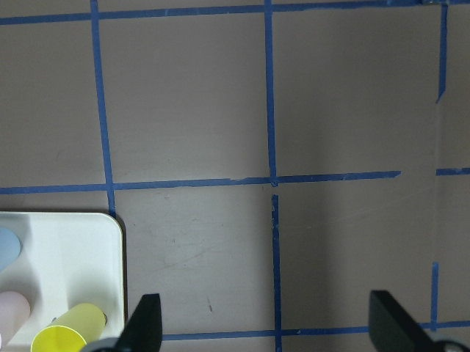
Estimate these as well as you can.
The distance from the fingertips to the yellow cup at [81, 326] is 39.5 centimetres.
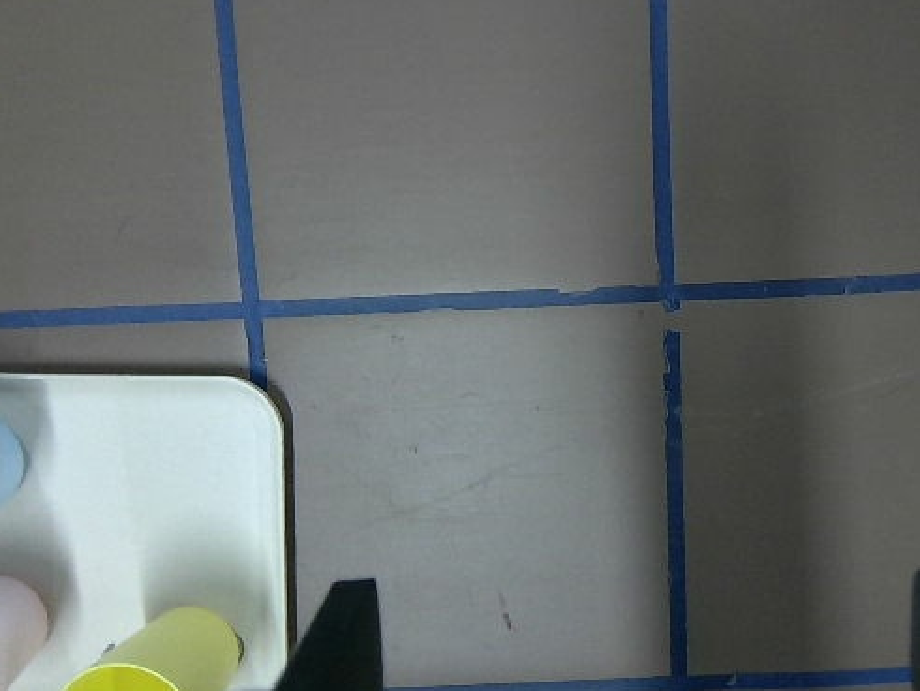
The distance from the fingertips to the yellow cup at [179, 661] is 39.9 centimetres.
